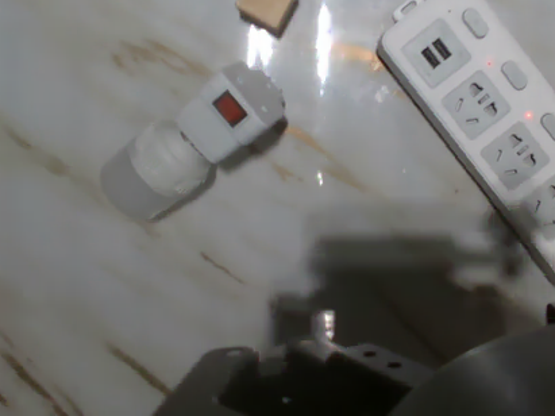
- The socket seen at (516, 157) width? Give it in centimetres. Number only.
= 3.3
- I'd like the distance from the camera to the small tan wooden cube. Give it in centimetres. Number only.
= 38.6
